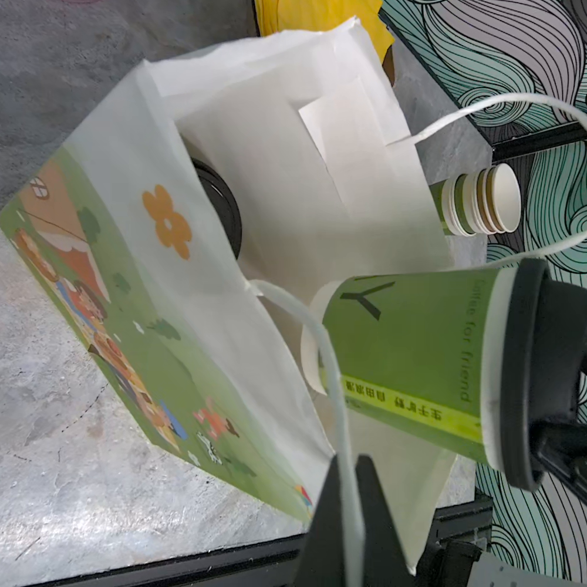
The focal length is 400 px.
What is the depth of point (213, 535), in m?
0.377
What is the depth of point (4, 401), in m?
0.278
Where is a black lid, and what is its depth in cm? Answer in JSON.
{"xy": [552, 306], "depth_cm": 14.7}
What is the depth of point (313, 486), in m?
0.147
